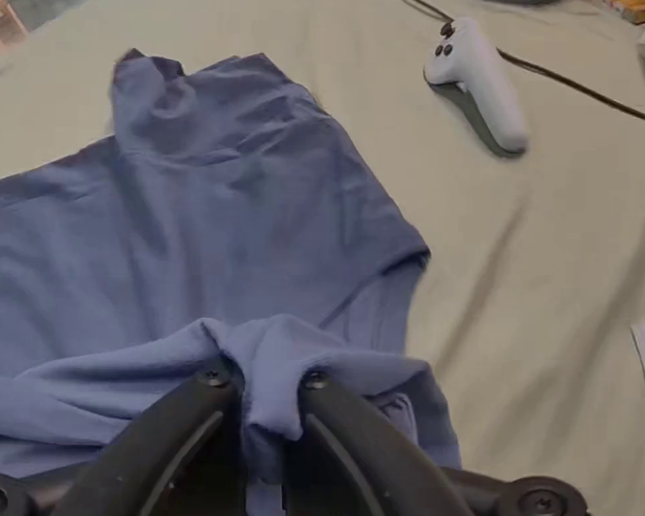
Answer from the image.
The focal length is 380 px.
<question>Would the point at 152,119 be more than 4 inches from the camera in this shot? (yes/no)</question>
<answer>yes</answer>
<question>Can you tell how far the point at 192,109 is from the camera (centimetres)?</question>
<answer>29.2 centimetres</answer>
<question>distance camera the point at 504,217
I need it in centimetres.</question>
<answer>22.8 centimetres</answer>
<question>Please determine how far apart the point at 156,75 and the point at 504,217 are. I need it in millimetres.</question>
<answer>317 millimetres</answer>
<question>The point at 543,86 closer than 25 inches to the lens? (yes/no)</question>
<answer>yes</answer>
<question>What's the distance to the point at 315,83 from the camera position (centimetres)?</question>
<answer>31.7 centimetres</answer>
